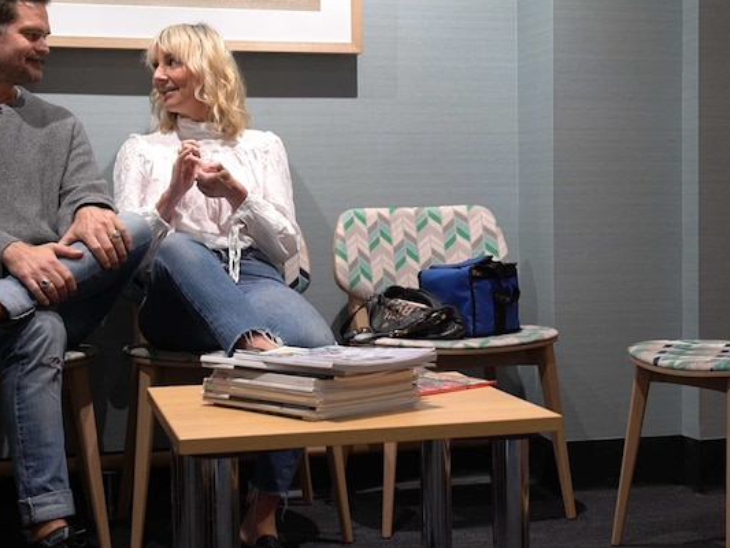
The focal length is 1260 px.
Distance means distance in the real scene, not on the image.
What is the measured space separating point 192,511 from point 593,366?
2.03 m

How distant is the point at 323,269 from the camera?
3.74m

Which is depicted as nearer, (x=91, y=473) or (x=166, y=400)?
(x=166, y=400)

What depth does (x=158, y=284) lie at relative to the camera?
2937 mm

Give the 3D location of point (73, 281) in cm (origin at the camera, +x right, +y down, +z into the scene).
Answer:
(-64, 2, 283)

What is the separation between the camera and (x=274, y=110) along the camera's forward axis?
367cm

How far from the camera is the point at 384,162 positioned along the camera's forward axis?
3760 mm

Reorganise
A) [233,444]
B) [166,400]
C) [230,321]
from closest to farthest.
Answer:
[233,444]
[166,400]
[230,321]

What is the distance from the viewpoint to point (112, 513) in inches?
135

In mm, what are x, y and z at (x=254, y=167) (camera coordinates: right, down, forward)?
(-288, -277, 3311)

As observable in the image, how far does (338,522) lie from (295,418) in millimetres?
1455

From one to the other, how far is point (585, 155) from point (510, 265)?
501 millimetres

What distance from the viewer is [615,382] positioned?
3.63 m

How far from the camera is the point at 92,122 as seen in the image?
356 cm

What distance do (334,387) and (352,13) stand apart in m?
2.05

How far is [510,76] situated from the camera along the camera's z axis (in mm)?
3836

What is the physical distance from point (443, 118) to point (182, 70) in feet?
2.80

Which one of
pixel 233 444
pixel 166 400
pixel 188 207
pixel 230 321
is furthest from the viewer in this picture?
pixel 188 207

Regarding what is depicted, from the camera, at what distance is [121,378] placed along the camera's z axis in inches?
143

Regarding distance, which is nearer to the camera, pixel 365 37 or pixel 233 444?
pixel 233 444

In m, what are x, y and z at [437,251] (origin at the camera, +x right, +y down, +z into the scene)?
(0.21, -0.06, 3.56)

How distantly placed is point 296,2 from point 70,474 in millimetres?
1488

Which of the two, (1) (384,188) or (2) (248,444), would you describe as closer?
(2) (248,444)
